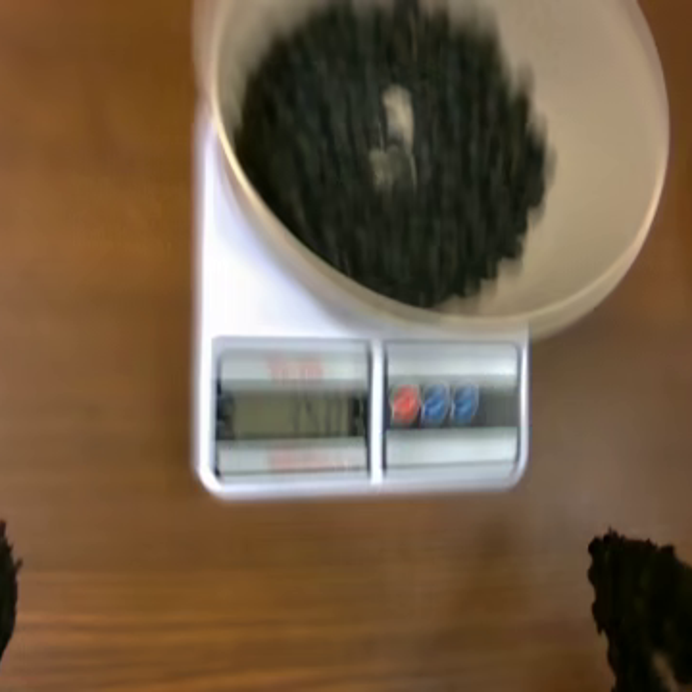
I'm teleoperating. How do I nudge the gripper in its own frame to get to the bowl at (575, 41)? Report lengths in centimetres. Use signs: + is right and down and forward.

[10.0, -7.3, 19.7]

